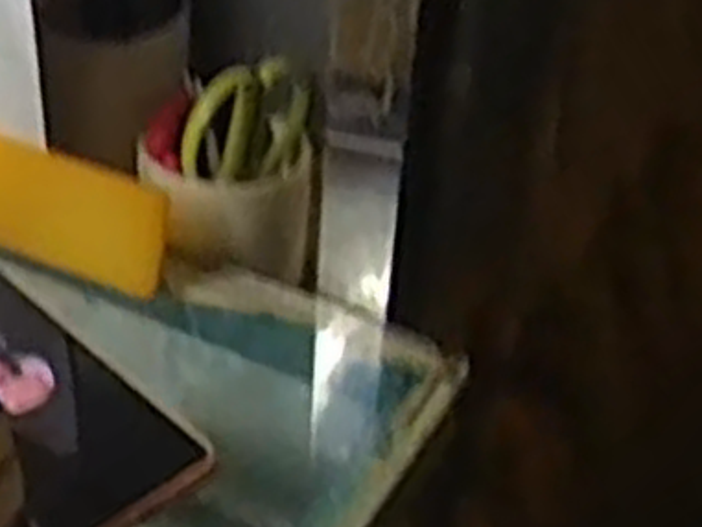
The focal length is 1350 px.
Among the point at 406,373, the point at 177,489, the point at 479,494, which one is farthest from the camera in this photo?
the point at 479,494

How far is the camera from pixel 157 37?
2.292ft

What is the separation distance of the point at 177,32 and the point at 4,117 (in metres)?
0.119

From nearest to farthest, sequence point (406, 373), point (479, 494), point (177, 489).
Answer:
point (177, 489)
point (406, 373)
point (479, 494)

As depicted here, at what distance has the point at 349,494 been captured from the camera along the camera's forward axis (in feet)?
1.719

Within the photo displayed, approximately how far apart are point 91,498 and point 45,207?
0.189 metres

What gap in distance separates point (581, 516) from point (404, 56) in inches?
23.20

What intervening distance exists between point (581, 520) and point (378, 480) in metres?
0.542

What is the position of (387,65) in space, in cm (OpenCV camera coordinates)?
(1.5, -7.9, 54.2)

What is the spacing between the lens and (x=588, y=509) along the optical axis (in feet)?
3.364

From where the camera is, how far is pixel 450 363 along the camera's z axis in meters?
0.591

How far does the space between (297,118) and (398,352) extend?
141 mm

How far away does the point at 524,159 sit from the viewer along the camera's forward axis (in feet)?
2.058

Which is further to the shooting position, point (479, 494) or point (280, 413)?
point (479, 494)

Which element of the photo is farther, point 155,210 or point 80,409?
point 80,409

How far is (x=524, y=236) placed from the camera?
659mm

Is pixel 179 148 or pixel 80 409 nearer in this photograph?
pixel 179 148

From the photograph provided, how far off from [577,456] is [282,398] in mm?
421

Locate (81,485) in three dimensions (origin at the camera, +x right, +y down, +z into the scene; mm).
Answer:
(-149, 123, 737)

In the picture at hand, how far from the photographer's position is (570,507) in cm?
102.9

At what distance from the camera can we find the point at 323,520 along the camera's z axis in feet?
1.692

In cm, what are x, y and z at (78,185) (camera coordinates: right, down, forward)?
(-12.6, -3.6, 61.8)

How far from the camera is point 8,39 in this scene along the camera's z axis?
0.591 m
